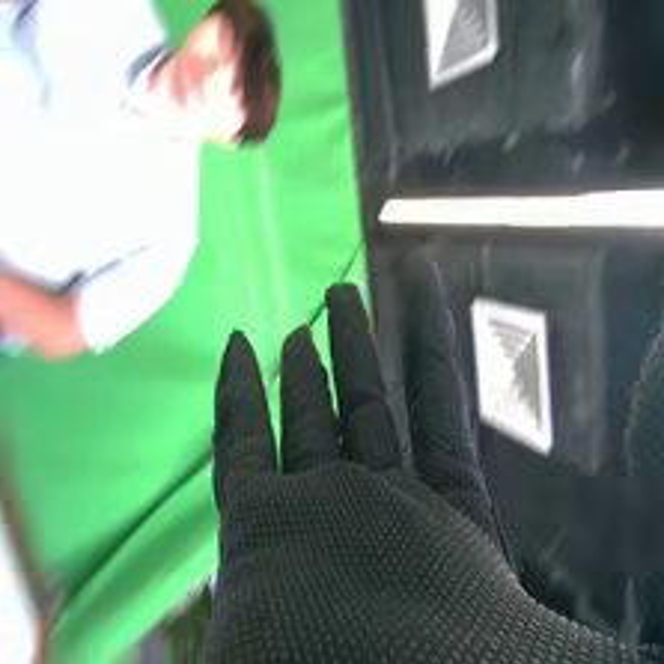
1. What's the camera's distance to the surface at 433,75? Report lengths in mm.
The surface at 433,75 sits about 2174 mm away.
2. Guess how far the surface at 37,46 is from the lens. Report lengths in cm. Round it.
Approximately 67 cm.
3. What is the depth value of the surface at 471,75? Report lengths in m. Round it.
Roughly 1.98 m.
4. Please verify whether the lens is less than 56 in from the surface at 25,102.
yes
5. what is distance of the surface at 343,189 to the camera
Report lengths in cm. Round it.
Approximately 147 cm.
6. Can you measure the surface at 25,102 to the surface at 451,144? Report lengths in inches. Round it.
roughly 83 in
